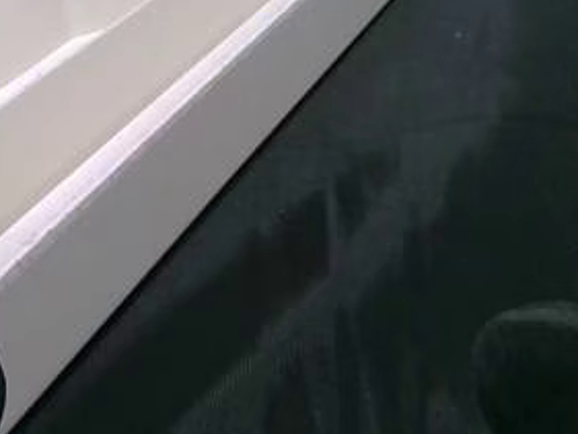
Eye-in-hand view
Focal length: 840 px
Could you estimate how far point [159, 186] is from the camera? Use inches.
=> approximately 7.1 inches
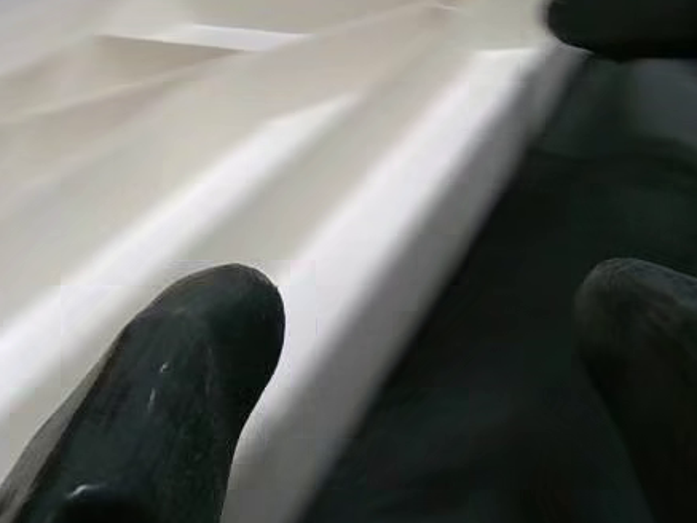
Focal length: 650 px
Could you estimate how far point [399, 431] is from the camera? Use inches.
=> approximately 6.0 inches
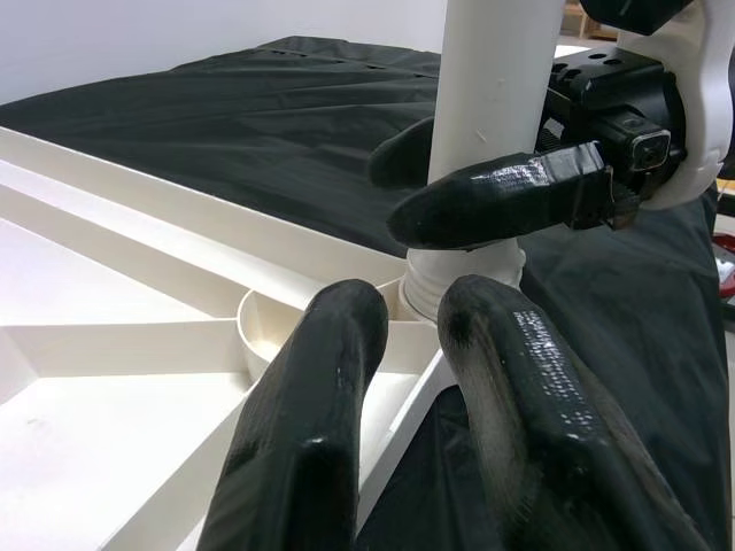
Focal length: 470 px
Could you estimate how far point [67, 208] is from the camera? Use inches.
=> approximately 11.3 inches
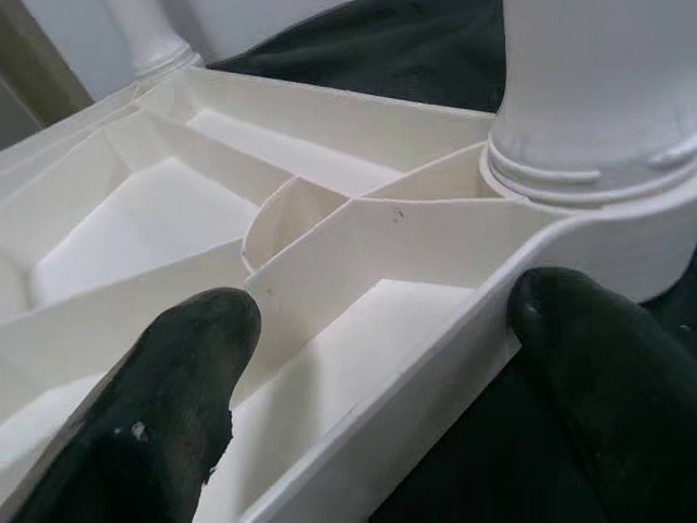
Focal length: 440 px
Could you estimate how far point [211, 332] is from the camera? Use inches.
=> approximately 3.0 inches
